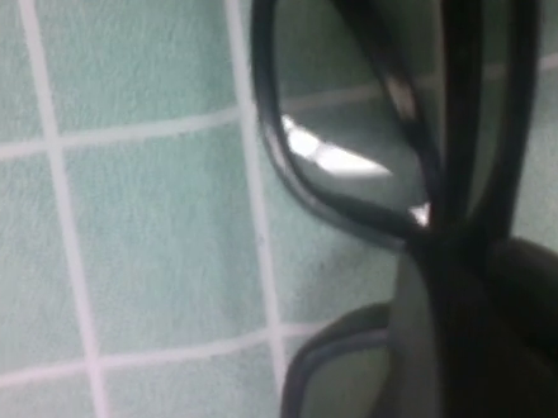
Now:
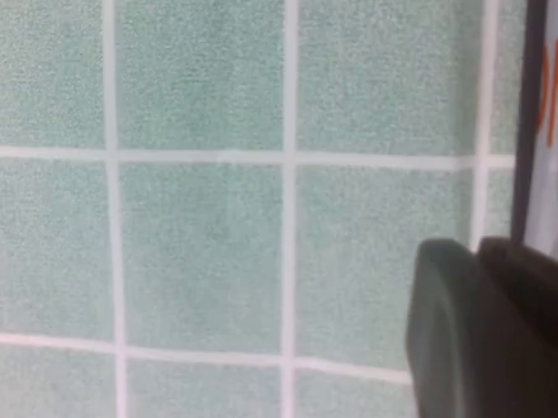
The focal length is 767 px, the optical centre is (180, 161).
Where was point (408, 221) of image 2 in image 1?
out of view
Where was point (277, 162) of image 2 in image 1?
out of view
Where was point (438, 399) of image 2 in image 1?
on the gripper
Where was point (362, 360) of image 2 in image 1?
out of view
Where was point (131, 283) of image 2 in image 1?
out of view
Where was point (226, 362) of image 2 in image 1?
out of view
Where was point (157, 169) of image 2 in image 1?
out of view
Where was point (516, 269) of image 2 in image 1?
on the gripper
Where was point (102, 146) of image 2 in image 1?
out of view
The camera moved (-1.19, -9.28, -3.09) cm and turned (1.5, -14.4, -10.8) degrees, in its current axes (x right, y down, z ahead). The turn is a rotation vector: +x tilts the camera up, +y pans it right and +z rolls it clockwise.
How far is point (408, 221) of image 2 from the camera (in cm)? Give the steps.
Same point in image 1: out of view, so can't triangulate
Depth ≈ 16.0 cm
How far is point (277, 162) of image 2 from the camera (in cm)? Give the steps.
Same point in image 1: out of view, so can't triangulate
Depth ≈ 16.5 cm
